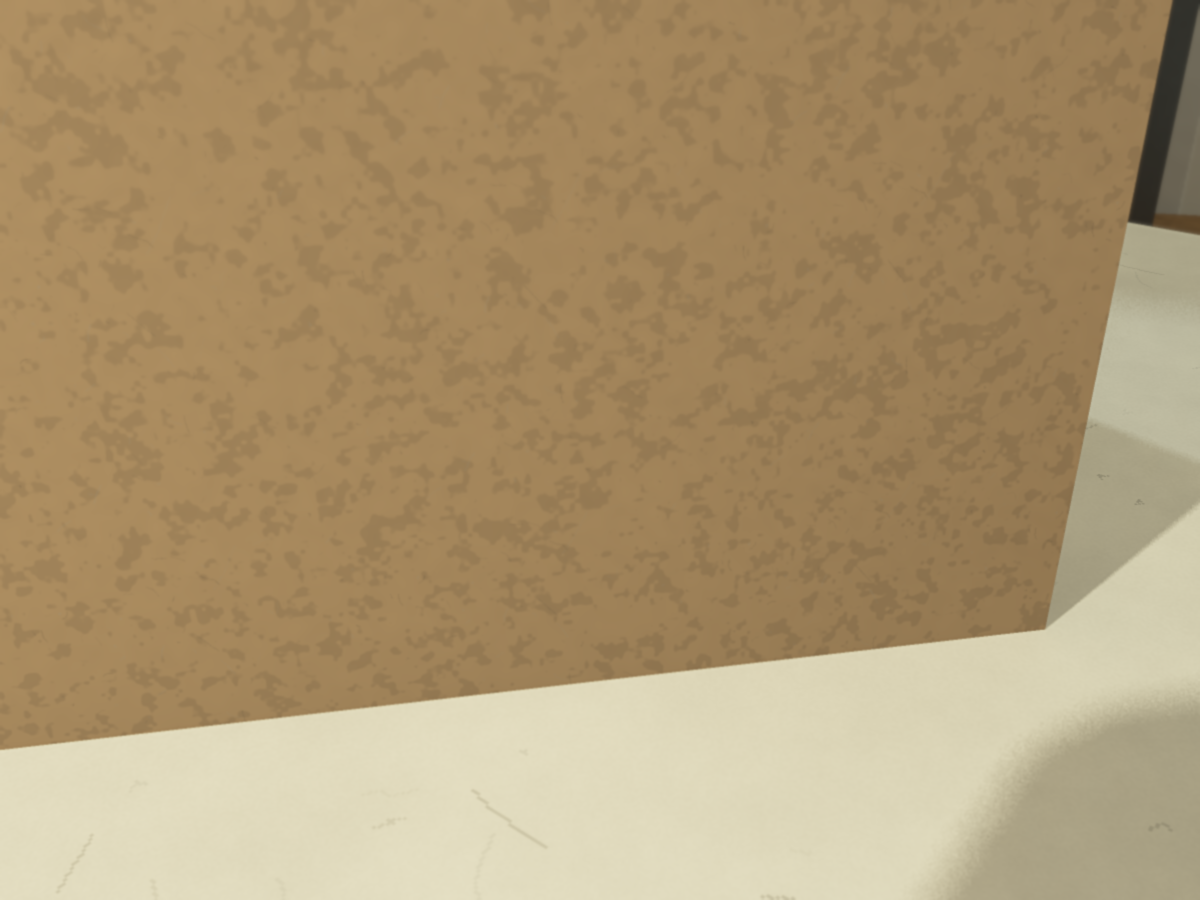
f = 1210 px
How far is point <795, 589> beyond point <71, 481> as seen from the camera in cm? 3.7 cm
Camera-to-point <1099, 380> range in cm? 36.9 cm
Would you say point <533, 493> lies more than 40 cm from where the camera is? No
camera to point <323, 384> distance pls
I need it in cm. 20.6 cm
